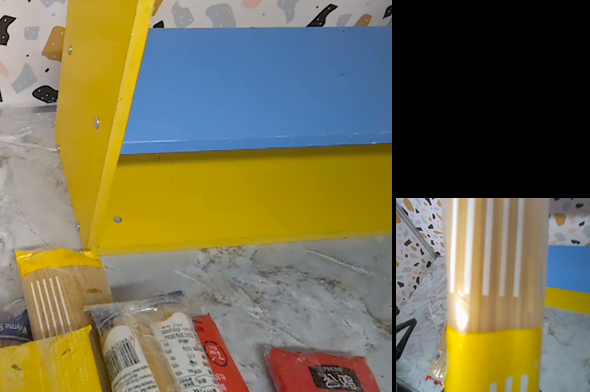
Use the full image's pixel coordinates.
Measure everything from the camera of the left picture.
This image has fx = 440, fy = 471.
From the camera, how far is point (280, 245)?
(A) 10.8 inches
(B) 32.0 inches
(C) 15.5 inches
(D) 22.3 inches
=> D
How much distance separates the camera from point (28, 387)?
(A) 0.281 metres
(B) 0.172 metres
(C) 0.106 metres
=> A
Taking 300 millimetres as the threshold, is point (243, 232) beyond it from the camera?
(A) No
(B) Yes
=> B
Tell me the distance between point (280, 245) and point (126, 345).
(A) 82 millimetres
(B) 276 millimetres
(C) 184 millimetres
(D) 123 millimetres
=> B
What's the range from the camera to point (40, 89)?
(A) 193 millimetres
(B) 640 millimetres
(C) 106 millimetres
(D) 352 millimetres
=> B
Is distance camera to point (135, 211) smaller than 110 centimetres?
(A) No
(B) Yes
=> B
